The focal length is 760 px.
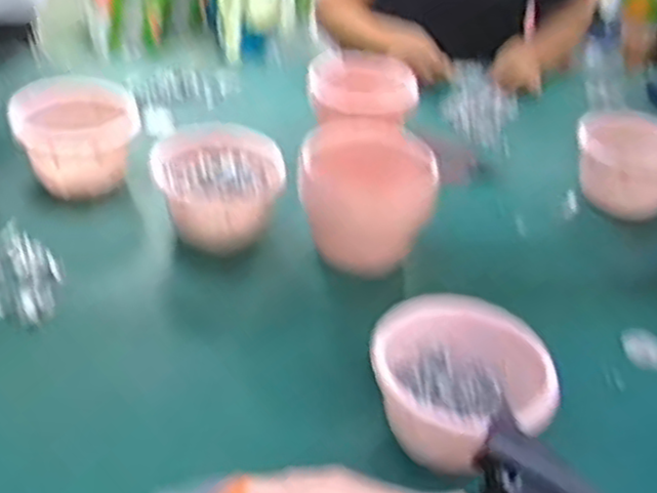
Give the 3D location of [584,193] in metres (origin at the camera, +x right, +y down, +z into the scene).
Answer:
(0.362, -0.075, 1.080)

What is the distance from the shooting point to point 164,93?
1187mm

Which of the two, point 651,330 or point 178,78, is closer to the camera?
point 651,330

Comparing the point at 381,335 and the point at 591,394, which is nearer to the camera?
the point at 381,335

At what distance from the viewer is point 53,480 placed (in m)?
0.607

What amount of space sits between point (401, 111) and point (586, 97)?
1.508ft

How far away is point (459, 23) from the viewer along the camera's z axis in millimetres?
1805

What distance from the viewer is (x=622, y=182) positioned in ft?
3.386

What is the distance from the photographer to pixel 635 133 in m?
1.033

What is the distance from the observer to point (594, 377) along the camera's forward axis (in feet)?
2.602

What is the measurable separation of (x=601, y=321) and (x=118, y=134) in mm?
611

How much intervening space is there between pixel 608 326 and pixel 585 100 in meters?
0.665

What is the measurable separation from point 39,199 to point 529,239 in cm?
64.0

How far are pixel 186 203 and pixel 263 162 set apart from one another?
13.2cm

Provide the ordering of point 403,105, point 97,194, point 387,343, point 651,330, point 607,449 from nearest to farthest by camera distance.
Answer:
1. point 387,343
2. point 607,449
3. point 651,330
4. point 97,194
5. point 403,105

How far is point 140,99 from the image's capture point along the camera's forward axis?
45.94 inches

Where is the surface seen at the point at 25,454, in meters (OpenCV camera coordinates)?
(-0.246, 0.169, 0.608)

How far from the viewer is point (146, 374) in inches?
27.78

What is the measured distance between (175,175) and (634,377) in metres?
0.544

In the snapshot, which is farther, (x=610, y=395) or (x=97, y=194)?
(x=97, y=194)

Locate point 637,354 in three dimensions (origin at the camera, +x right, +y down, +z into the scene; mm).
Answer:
(327, 114, 813)

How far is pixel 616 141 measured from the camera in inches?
40.35

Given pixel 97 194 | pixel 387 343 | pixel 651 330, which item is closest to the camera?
pixel 387 343
